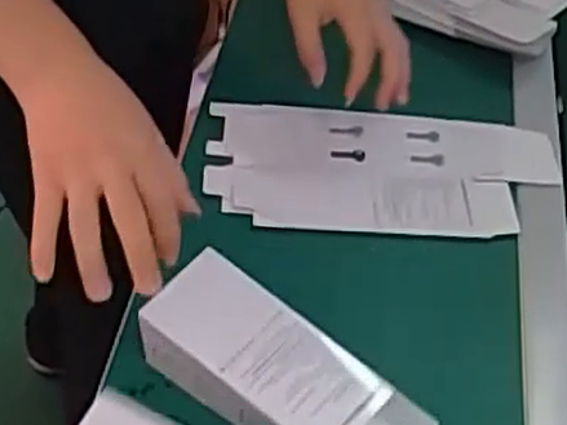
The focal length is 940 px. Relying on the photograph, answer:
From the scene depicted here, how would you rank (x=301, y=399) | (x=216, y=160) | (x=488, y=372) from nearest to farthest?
(x=301, y=399), (x=216, y=160), (x=488, y=372)

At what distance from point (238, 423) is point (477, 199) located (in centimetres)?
30.8

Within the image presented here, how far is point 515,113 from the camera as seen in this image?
904 mm

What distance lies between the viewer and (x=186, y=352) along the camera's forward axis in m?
0.605

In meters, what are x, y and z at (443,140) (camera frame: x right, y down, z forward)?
(0.146, -0.066, 0.859)

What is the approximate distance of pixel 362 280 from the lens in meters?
0.837

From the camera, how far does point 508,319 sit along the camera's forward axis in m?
0.861

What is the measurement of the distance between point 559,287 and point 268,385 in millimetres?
382

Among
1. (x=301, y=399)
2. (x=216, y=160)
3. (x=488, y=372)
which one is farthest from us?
(x=488, y=372)

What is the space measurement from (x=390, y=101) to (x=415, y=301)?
185 mm

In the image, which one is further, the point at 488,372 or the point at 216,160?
the point at 488,372

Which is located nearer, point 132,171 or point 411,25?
point 132,171

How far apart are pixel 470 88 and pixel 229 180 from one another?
272mm

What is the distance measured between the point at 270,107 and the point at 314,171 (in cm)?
8.8

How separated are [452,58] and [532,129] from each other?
109mm

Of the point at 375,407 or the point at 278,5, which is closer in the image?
the point at 375,407

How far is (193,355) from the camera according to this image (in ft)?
1.982

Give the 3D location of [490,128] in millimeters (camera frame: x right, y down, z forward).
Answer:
(193, -79, 881)

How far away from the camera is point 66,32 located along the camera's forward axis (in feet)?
1.982

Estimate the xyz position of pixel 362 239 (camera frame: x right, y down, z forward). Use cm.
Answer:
(6.5, 2.2, 78.7)

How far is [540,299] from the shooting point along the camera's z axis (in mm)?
865

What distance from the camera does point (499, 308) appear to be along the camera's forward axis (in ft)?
2.782

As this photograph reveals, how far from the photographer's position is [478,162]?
841 mm
